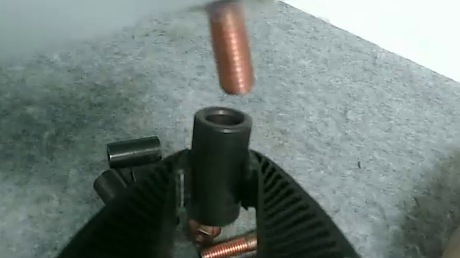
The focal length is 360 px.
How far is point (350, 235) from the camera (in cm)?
23.3
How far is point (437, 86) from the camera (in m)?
0.400
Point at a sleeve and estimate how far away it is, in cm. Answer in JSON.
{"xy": [221, 139], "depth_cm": 11.3}
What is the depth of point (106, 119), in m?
0.271
